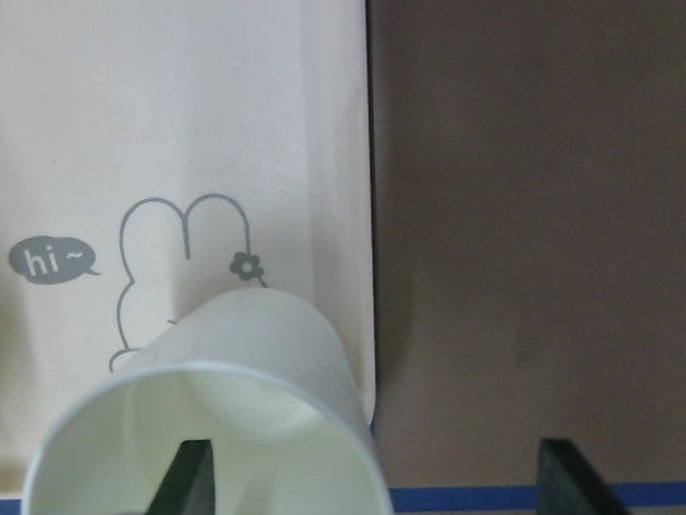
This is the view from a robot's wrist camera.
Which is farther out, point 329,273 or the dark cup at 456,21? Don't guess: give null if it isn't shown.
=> null
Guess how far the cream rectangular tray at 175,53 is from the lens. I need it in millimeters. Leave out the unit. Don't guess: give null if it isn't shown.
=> 180
